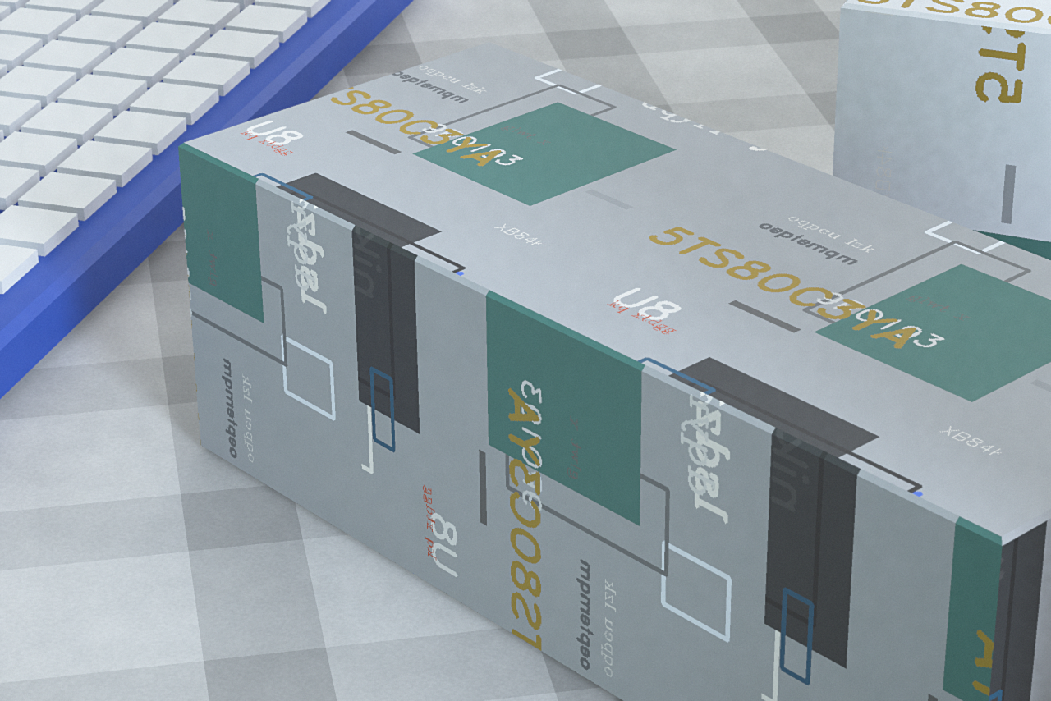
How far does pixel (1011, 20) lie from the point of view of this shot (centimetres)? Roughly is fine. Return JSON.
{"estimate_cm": 49}
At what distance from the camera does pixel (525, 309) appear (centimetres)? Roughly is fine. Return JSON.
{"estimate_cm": 43}
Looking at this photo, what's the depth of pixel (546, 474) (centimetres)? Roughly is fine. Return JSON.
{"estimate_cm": 44}
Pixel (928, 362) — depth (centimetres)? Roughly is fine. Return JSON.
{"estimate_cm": 41}
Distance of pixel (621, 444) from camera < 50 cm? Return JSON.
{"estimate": true}
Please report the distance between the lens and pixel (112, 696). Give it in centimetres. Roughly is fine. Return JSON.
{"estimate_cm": 45}
